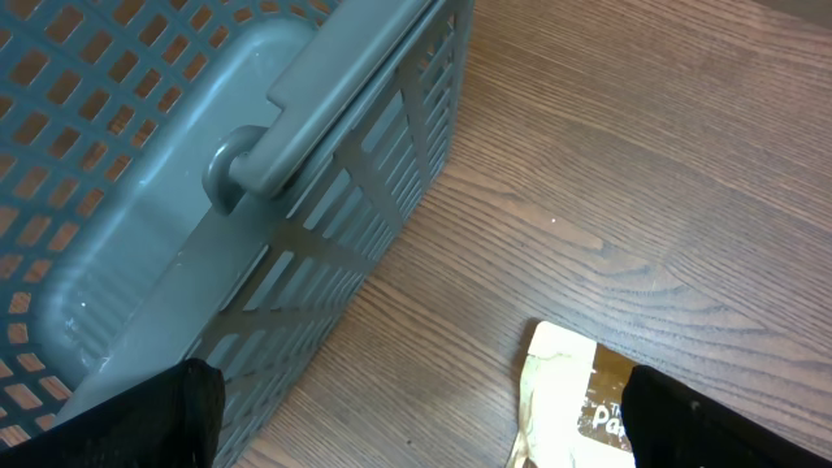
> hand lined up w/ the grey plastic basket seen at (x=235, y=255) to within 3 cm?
no
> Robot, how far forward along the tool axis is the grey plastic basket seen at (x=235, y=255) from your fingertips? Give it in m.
0.033 m
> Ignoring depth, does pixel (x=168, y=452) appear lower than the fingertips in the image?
yes
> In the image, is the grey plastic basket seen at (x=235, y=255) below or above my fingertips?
above
